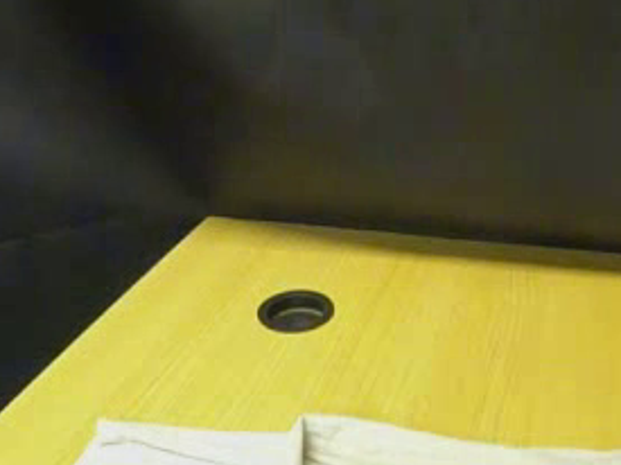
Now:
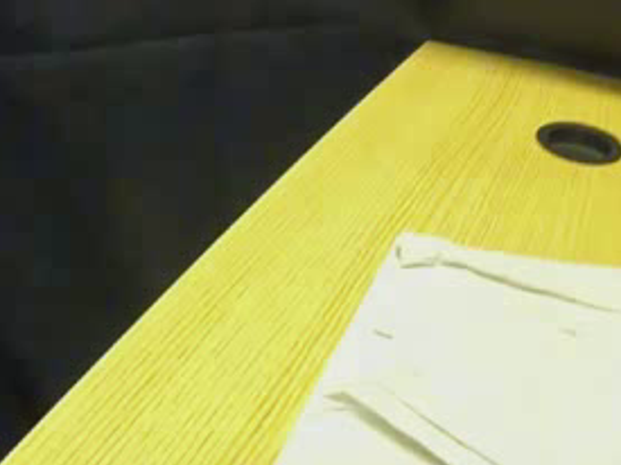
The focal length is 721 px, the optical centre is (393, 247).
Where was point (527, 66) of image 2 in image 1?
[286, 233]
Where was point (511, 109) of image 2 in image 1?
[247, 284]
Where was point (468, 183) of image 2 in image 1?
[181, 365]
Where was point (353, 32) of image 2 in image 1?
[134, 224]
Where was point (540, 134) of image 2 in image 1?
[262, 307]
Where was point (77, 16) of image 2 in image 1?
out of view
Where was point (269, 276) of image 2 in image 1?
[15, 455]
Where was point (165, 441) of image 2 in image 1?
out of view
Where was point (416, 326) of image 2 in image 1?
out of view
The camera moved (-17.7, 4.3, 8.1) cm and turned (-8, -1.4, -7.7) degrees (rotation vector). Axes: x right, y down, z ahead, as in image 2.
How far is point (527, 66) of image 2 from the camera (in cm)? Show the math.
In image 1: (286, 233)
Lens distortion: too large to triangulate
Depth by eye ~ 53.0 cm
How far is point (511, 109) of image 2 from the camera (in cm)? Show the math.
In image 1: (247, 284)
Lens distortion: too large to triangulate
Depth by eye ~ 47.2 cm
